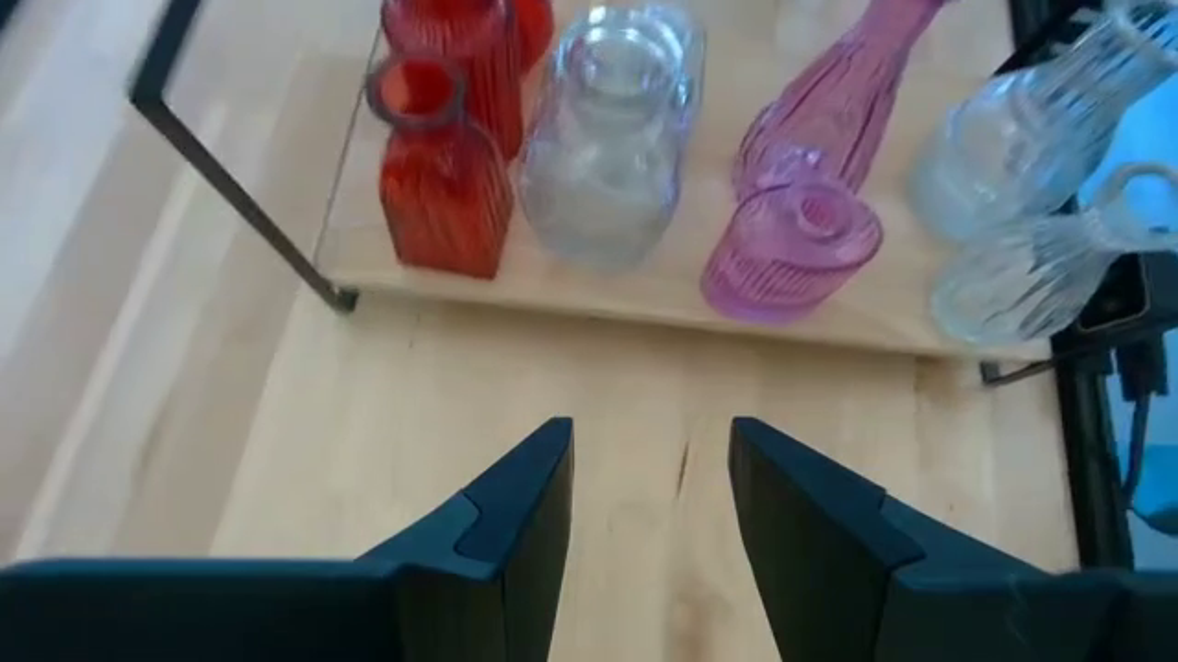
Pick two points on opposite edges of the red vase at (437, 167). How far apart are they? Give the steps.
Actual size: about 5.7 cm
Edges: (381, 174), (503, 160)
Size in the image = sqrt((503 - 381)^2 + (174 - 160)^2) = 123 px
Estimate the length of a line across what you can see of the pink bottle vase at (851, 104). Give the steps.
Actual size: about 4.7 cm
Edges: (795, 79), (887, 120)
Size in the image = sqrt((887 - 795)^2 + (120 - 79)^2) = 101 px
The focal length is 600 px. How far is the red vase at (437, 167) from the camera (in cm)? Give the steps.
Depth = focal length * actual size / size in the image = 600 * 5.7 / 123 = 27.8 cm
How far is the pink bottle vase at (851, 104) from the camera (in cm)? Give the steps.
Depth = focal length * actual size / size in the image = 600 * 4.7 / 101 = 27.9 cm
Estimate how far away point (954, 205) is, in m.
0.32
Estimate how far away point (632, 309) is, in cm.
31.7
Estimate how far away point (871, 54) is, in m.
0.25
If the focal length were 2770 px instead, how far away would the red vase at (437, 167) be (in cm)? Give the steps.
Depth = focal length * actual size / size in the image = 2770 * 5.7 / 123 = 128.4 cm
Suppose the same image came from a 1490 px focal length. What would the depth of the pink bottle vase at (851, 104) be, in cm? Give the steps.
Depth = focal length * actual size / size in the image = 1490 * 4.7 / 101 = 69.3 cm
